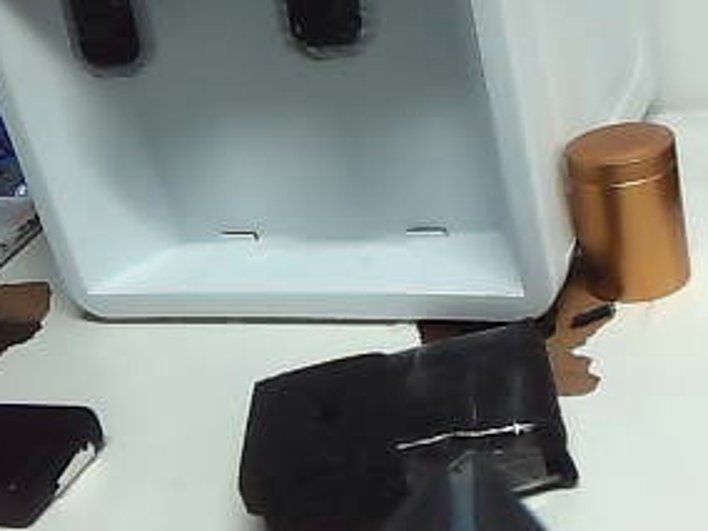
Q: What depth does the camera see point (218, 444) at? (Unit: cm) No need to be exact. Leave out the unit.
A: 44
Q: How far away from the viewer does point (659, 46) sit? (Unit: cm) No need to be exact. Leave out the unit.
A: 63
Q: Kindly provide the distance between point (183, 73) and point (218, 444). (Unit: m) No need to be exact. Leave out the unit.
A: 0.17
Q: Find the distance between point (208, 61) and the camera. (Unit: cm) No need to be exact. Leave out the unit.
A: 51
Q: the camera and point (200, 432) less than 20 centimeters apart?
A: nope
